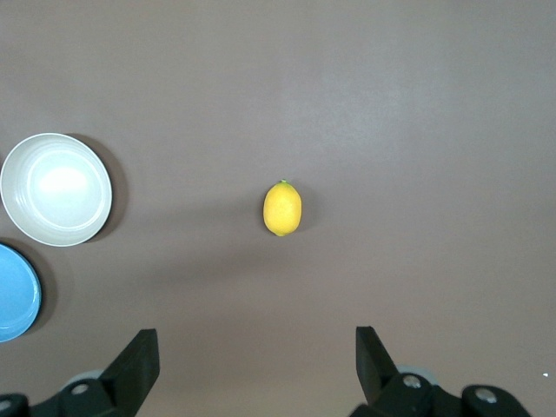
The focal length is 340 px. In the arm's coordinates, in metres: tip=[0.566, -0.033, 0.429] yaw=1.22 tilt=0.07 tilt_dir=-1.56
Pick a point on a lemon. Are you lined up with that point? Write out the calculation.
Lemon: pixel (282, 200)
Where the gripper would land: (286, 214)
Offset right in the picture ≈ -0.005 m
Offset up in the picture ≈ 0.023 m
Picture right, in the arm's axes = (cos(yaw), sin(yaw)) = (cos(1.22), sin(1.22)) = (0.344, 0.939)
Picture up, in the arm's axes = (-sin(yaw), cos(yaw)) = (-0.939, 0.344)
Move = offset right * picture right + offset up * picture up = -0.005 * (0.344, 0.939) + 0.023 * (-0.939, 0.344) = (-0.023, 0.003) m
Target = tip + move = (0.566, -0.033) + (-0.023, 0.003) = (0.543, -0.030) m
Length of the move = sqrt((-0.023)^2 + 0.003^2) = 0.023 m
Lined up (within 0.02 m)? 0.023 >= 0.02, so no
